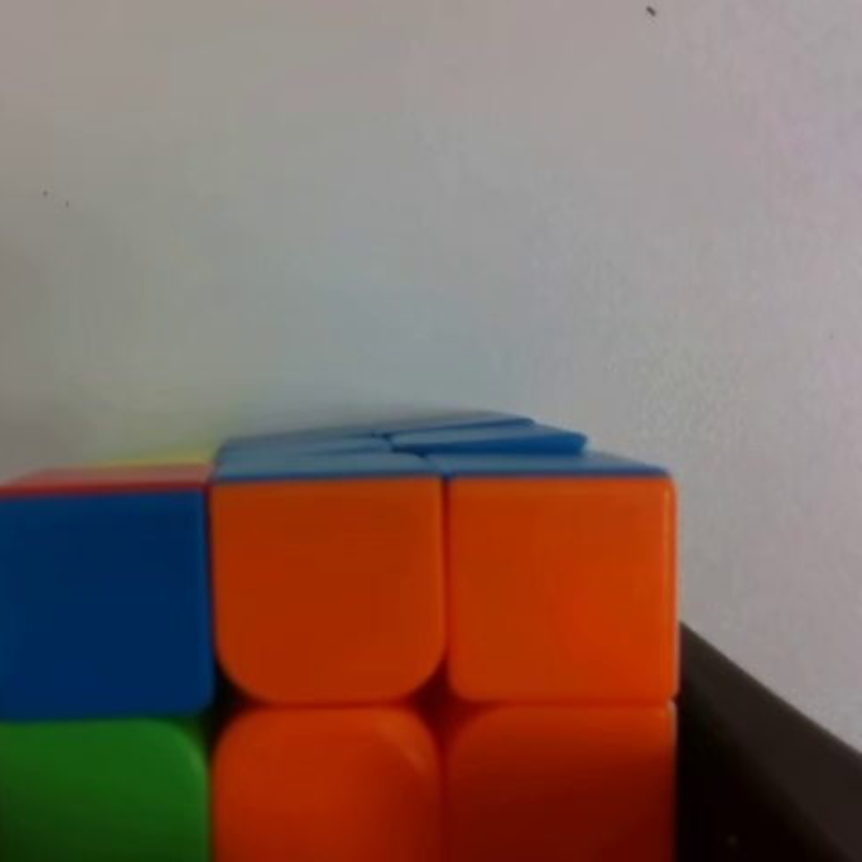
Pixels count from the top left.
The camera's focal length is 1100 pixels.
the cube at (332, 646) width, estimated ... 1.8 cm
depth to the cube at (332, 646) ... 8.5 cm
